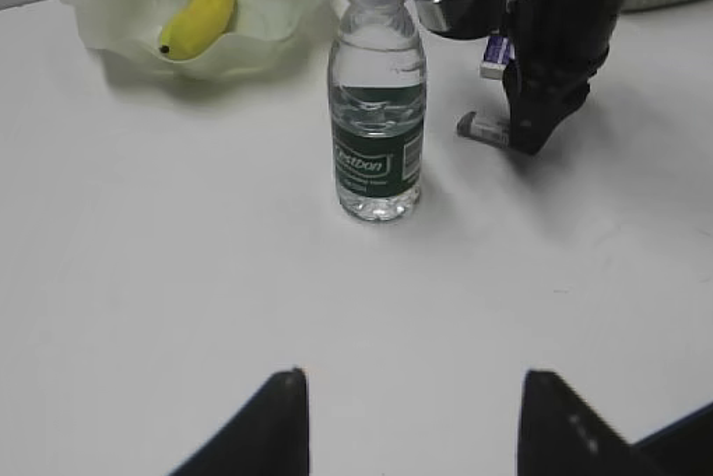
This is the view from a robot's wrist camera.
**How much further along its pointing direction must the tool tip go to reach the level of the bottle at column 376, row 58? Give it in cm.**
26.4 centimeters.

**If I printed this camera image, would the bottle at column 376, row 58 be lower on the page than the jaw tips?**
No.

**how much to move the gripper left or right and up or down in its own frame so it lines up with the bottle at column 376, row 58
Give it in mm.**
Left 15 millimeters, up 34 millimeters.

